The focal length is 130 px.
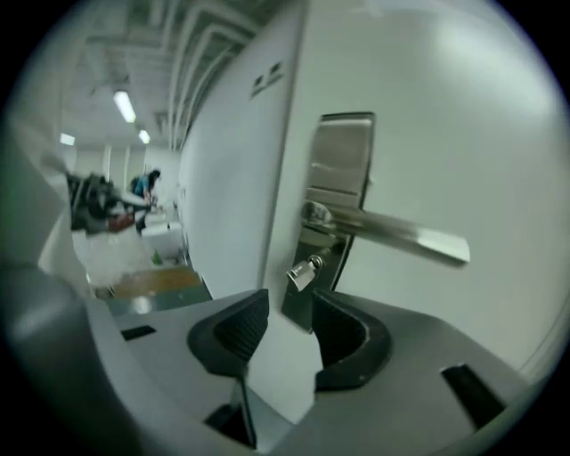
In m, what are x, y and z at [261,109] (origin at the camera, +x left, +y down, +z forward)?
(0.106, -0.517, 0.490)

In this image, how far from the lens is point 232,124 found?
703mm

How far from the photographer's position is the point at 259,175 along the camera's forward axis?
0.514m

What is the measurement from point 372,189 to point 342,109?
0.430 feet

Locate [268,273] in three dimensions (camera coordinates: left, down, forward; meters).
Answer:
(0.037, 0.110, 0.291)

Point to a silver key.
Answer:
(305, 272)

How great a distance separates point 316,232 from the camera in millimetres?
192

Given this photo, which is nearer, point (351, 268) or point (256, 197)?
point (351, 268)

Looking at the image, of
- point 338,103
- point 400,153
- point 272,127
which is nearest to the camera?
point 400,153

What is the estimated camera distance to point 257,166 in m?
0.521

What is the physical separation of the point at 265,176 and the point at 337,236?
15.64 inches

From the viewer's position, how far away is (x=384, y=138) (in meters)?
0.127

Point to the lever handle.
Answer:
(401, 236)

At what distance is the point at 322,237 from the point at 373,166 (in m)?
0.113

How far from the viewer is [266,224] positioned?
498 mm

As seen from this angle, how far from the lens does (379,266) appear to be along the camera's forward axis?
0.479ft

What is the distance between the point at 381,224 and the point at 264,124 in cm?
56.9

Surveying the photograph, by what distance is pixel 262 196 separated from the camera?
50.8cm

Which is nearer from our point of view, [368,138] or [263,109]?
[368,138]
